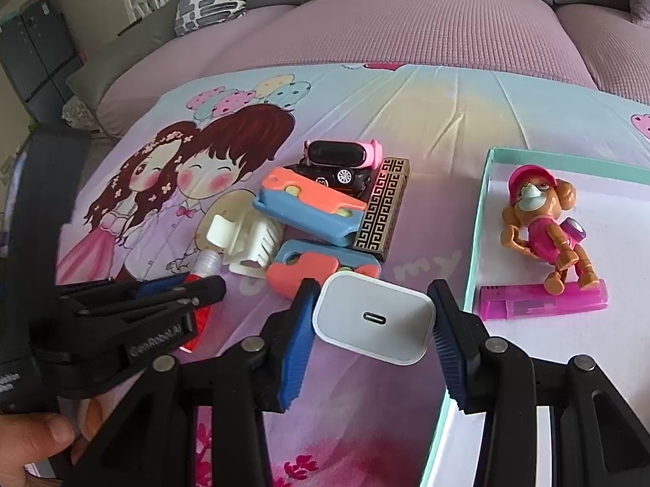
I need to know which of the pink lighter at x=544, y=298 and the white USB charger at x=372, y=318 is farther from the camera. The pink lighter.
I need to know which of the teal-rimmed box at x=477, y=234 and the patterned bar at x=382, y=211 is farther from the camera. The patterned bar.
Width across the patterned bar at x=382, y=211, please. 22 millimeters.
